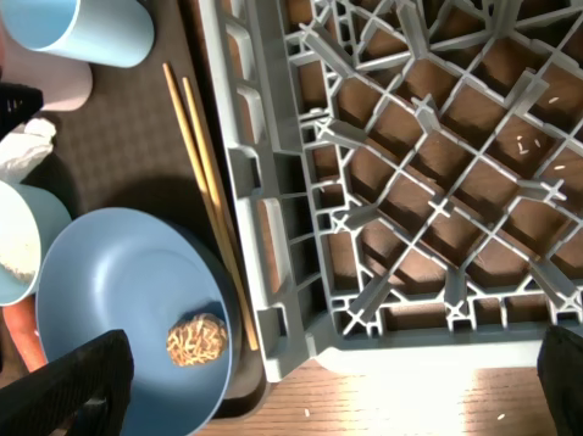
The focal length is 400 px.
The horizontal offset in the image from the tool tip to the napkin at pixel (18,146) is 30.8 cm left.
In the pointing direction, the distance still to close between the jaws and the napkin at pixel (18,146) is 29.6 cm.
